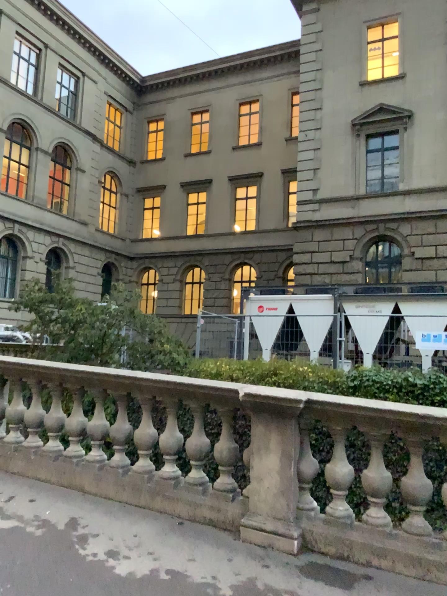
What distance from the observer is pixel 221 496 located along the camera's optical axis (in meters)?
3.81

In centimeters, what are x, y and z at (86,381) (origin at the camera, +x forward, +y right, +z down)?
(447, -123, 81)

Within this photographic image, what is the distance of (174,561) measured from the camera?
3.14 m

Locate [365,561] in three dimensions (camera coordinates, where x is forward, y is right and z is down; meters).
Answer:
(3.25, 0.94, 1.76)

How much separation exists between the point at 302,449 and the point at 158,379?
1.30m

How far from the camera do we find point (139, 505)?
395 centimetres

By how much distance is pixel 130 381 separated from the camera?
4.22 meters

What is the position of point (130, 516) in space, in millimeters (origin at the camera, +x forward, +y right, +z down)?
(3752, -697, 1703)

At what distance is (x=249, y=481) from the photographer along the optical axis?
3.62m

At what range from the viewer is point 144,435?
13.7 feet

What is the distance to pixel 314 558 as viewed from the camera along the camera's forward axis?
330 cm

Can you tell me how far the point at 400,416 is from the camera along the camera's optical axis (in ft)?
10.7

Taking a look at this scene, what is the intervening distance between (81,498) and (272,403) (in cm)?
182

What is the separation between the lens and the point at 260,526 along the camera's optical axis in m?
3.48

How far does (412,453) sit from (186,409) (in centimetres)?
175

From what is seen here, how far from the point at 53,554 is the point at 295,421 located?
1799 mm
